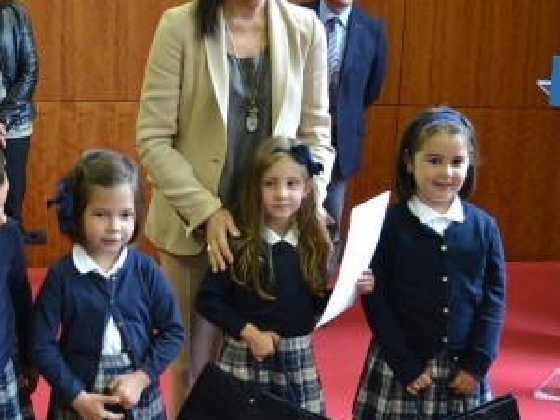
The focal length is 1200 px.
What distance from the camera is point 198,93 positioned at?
2.84 meters

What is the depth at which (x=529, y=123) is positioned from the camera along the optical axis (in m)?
6.42

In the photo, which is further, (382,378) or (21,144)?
(21,144)

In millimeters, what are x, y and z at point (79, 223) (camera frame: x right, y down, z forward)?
(-449, 31, 2648)

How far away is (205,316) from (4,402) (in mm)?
532

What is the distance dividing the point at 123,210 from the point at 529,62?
13.6 feet

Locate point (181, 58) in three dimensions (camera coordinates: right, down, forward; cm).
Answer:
(-23, -36, 283)

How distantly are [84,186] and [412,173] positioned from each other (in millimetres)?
858

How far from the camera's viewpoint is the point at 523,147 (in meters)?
6.45

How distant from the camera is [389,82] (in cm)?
623

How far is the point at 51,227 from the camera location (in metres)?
5.99

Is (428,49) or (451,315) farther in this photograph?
(428,49)

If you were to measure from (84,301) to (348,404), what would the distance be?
184 centimetres

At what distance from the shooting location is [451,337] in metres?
2.94

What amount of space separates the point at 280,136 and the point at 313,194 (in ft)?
0.52

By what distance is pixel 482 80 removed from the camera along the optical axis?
20.7 ft

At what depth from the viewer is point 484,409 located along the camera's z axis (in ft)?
9.33

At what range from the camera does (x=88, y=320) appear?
2637 millimetres

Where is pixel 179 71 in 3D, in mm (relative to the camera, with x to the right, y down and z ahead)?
(-238, -327, 2835)

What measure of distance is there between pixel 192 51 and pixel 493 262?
913 millimetres

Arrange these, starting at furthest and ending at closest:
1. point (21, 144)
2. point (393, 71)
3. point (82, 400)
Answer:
point (393, 71) > point (21, 144) > point (82, 400)

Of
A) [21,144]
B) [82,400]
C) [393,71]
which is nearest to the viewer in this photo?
[82,400]

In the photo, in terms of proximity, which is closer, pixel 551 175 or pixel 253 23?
pixel 253 23
